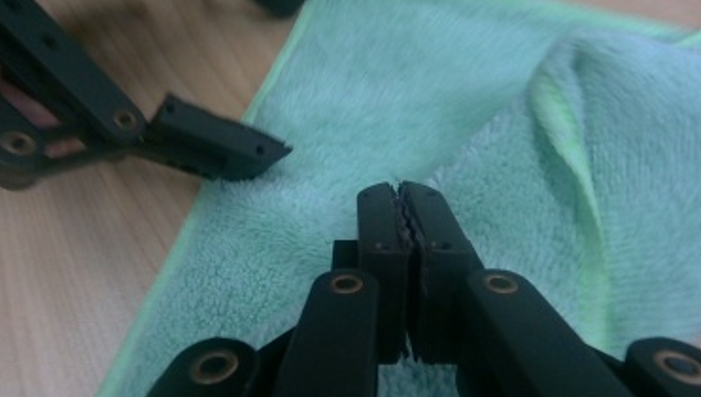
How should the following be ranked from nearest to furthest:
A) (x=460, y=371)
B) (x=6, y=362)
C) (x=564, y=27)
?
(x=460, y=371) < (x=6, y=362) < (x=564, y=27)

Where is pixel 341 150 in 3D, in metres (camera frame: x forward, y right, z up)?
(0.144, -0.003, 0.017)

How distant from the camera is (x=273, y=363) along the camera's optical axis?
2.41 inches

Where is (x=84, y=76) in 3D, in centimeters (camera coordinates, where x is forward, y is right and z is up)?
(9.7, -6.3, 2.9)

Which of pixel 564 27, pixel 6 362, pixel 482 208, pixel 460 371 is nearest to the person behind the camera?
pixel 460 371

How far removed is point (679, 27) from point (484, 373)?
0.159 metres

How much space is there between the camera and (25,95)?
98 millimetres

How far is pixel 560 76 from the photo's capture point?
0.378 feet

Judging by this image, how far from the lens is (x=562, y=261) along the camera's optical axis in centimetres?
9.8

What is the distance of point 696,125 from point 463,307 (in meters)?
0.108

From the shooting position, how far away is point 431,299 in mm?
76

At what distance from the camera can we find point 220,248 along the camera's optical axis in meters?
0.135

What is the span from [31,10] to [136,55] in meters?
0.081

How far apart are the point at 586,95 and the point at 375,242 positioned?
0.093m

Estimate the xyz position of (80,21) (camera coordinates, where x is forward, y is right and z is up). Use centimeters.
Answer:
(18.5, -12.1, 8.0)

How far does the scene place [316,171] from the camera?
142mm

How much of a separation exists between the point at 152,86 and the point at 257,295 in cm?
9.9

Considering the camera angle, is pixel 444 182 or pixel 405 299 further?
pixel 444 182

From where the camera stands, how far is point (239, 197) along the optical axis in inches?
5.57

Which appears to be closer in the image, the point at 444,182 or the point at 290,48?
the point at 444,182

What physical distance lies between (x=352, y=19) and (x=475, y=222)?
4.07 inches

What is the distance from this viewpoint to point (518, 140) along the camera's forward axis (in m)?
0.116
